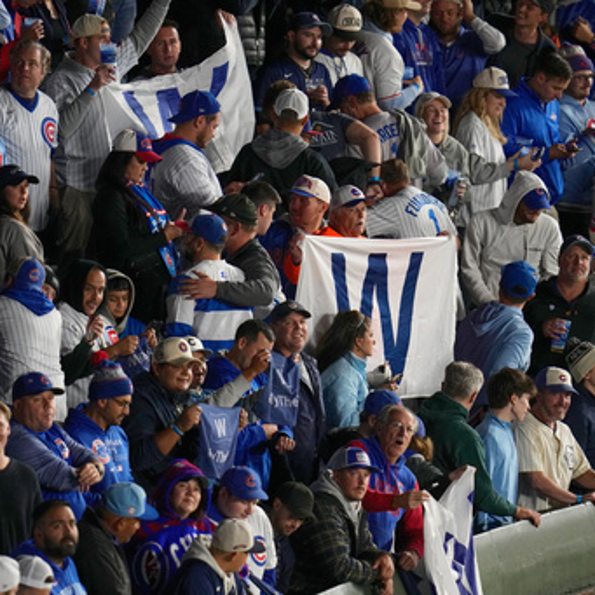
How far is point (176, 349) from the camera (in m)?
49.230
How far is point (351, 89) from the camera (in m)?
49.930
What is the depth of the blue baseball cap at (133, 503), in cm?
4970.9
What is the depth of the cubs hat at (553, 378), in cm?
5000.0
